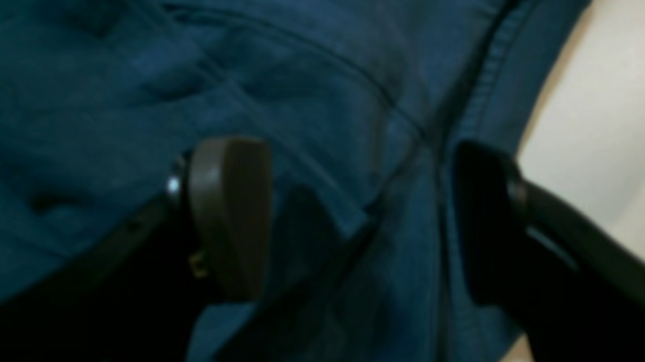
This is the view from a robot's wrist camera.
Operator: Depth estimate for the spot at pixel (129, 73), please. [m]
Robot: 0.120
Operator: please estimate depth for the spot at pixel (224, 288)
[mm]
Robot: 84
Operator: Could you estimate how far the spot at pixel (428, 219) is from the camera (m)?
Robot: 0.123
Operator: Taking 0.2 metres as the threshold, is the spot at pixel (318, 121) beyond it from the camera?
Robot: no
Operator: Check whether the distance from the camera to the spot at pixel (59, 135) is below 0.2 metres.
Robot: yes
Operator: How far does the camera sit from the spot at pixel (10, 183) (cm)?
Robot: 12.3
